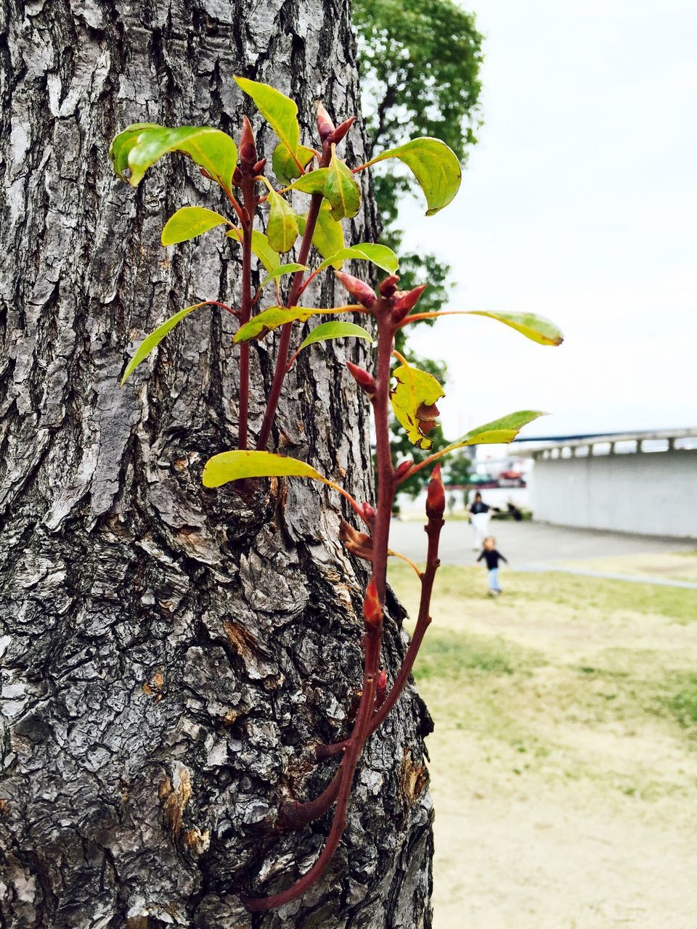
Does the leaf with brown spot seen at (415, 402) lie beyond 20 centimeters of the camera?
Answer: yes
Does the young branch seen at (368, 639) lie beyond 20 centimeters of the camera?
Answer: yes
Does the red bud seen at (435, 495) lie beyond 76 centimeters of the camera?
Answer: no
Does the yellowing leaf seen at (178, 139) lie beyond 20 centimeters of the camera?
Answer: yes
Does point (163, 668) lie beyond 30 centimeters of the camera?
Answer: yes
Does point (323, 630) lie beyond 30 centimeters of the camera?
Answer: yes
